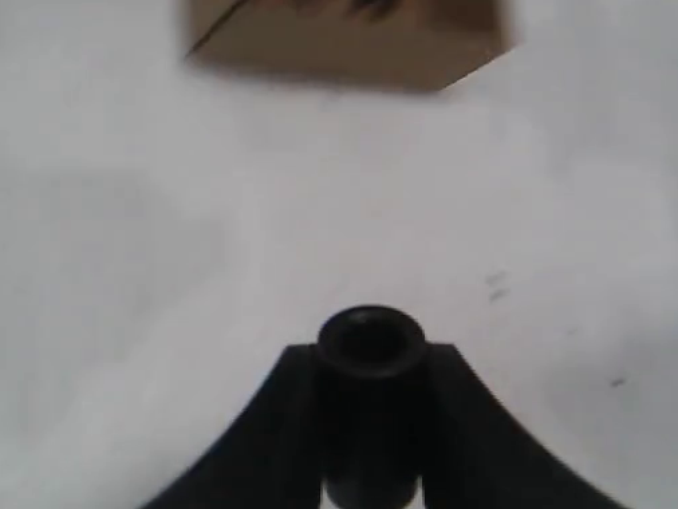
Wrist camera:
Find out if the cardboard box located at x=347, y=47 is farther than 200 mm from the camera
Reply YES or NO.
YES.
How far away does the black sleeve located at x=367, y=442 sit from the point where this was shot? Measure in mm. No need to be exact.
108
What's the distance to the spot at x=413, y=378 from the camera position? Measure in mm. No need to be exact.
103
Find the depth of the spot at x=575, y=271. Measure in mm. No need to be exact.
467
